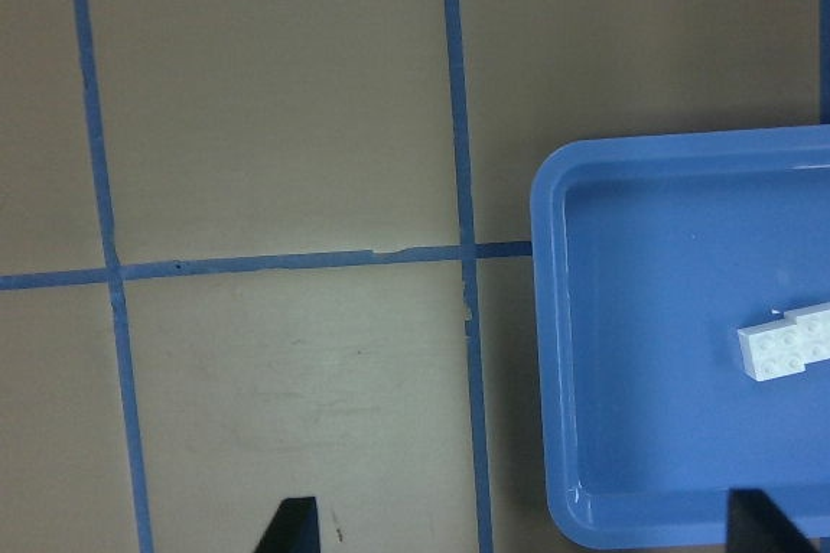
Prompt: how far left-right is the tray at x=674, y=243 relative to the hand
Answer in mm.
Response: The horizontal offset in the image from the tool tip to the tray at x=674, y=243 is 125mm right.

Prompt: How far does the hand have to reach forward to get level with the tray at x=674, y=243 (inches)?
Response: Along the tool axis, the tray at x=674, y=243 sits beyond the tool tip by 11.7in.

